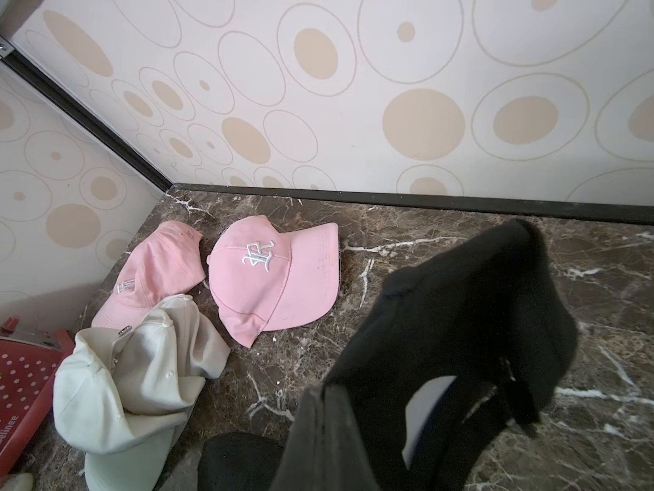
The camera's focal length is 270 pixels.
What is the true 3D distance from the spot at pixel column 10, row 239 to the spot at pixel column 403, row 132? Roughly 84.5 centimeters.
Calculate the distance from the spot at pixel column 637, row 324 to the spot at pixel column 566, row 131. Looks like 18.9 centimeters.
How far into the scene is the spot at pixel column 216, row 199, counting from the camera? Maybe 65.8 centimeters.
